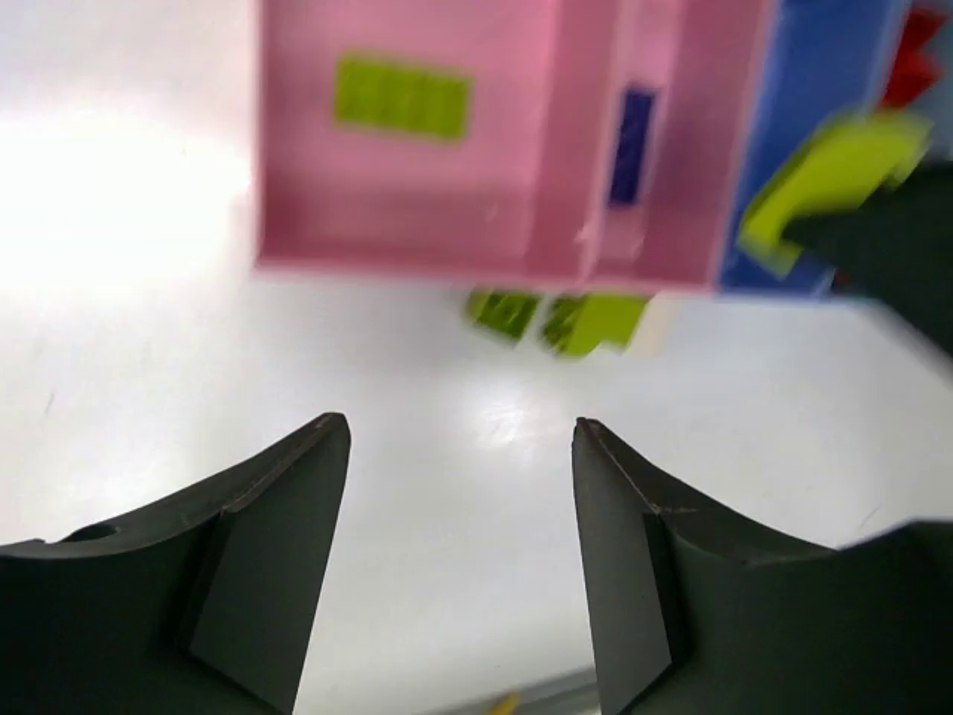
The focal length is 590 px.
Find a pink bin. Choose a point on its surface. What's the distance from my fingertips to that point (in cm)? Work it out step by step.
Where the fingertips would meet: pixel (452, 428), depth ≈ 14.9 cm
Pink bin: pixel (501, 207), depth ≈ 32.5 cm
Forward = object depth - fingertip depth = 32.5 - 14.9 = 17.6 cm
Right of the fingertips ≈ 2.0 cm
Down from the fingertips ≈ -10.3 cm
Distance = √(forward² + right² + down²) = √(17.6² + 2.0² + (-10.3)²) = 20.5 cm
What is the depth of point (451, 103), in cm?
28.2
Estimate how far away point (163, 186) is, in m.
0.273
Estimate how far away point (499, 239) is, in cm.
33.0
